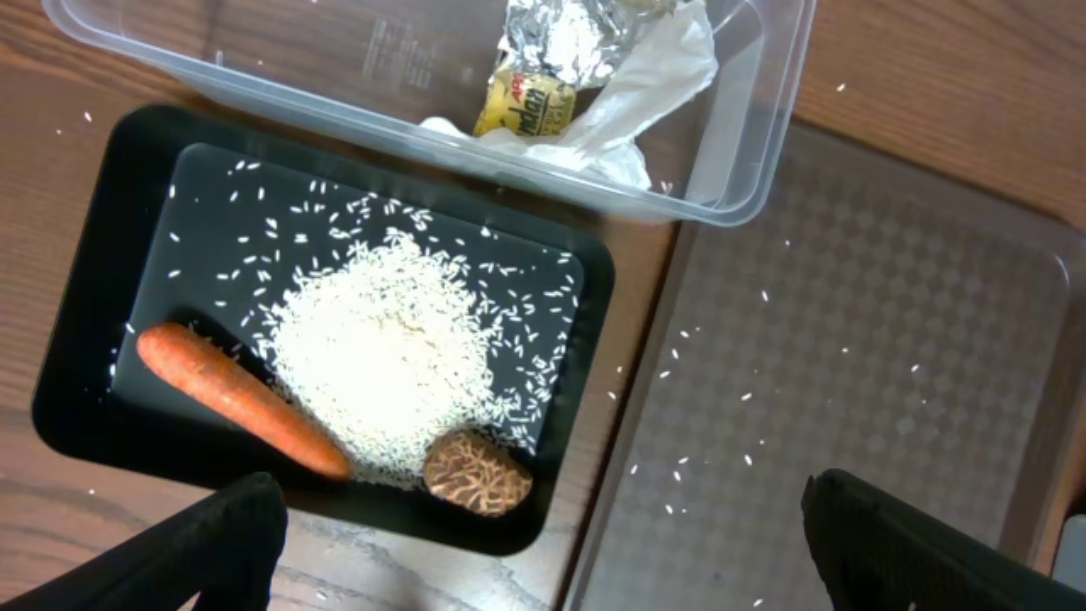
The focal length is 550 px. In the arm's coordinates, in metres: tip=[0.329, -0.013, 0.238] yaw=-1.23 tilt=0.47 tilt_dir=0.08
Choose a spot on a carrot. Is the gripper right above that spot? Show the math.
Carrot: pixel (194, 367)
Going straight down, the gripper lands at: (493, 359)
Error right in the picture ≈ -0.164 m
Error up in the picture ≈ -0.001 m
Picture right, in the arm's axes = (cos(yaw), sin(yaw)) = (cos(-1.23), sin(-1.23)) = (0.334, -0.942)
Picture up, in the arm's axes = (-sin(yaw), cos(yaw)) = (0.942, 0.334)
Move = error right × picture right + error up × picture up = -0.164 × (0.334, -0.942) + (-0.001) × (0.942, 0.334) = (-0.056, 0.154) m
Target = tip + move = (0.329, -0.013) + (-0.056, 0.154) = (0.273, 0.141) m
Distance to move = √((-0.056)² + 0.154²) = 0.164 m
Lined up (within 0.02 m)? 0.164 ≥ 0.02, so no
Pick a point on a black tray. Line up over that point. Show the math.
Black tray: pixel (119, 421)
Going straight down, the gripper lands at: (493, 359)
Error right in the picture ≈ -0.217 m
Error up in the picture ≈ -0.035 m
Picture right, in the arm's axes = (cos(yaw), sin(yaw)) = (cos(-1.23), sin(-1.23)) = (0.334, -0.942)
Picture up, in the arm's axes = (-sin(yaw), cos(yaw)) = (0.942, 0.334)
Move = error right × picture right + error up × picture up = -0.217 × (0.334, -0.942) + (-0.035) × (0.942, 0.334) = (-0.105, 0.193) m
Target = tip + move = (0.329, -0.013) + (-0.105, 0.193) = (0.224, 0.180) m
Distance to move = √((-0.105)² + 0.193²) = 0.220 m
Lined up to begin with (within 0.02 m)? 0.220 ≥ 0.02, so no
